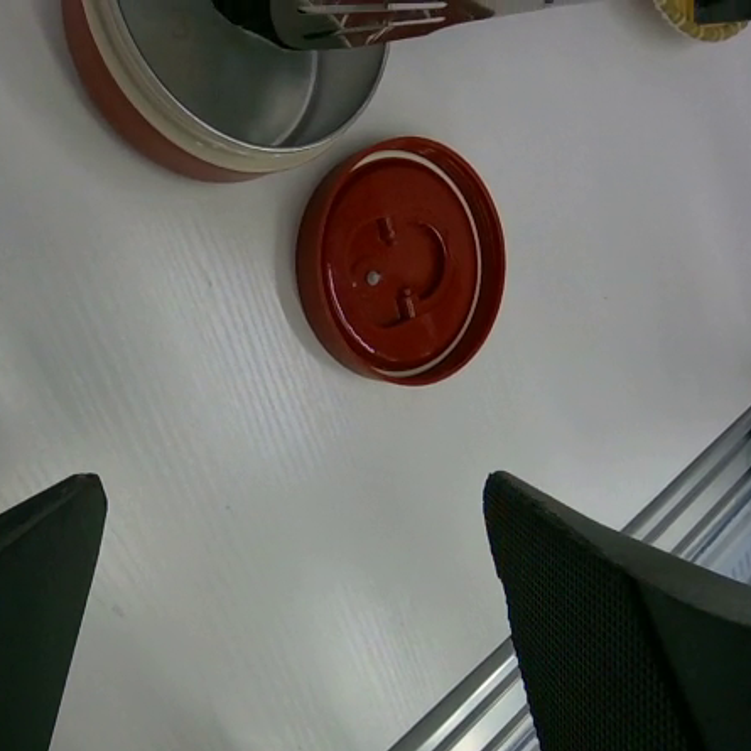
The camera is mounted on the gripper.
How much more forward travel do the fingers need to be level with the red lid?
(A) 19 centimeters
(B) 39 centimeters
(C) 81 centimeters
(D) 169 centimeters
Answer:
(A)
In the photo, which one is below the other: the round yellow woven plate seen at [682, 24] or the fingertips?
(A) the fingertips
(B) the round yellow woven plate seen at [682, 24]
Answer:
(A)
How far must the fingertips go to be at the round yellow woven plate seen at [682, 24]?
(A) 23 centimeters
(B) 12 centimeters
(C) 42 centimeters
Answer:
(C)
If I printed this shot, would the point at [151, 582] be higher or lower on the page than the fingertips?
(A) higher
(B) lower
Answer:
(B)
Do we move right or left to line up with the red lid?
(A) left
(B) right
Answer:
(B)
